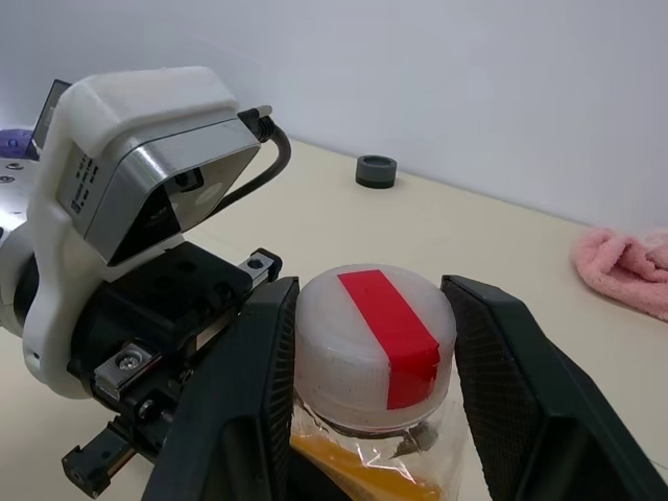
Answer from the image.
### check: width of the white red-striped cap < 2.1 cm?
No

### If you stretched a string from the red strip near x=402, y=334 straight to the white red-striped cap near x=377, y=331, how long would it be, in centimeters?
Around 0.5 cm

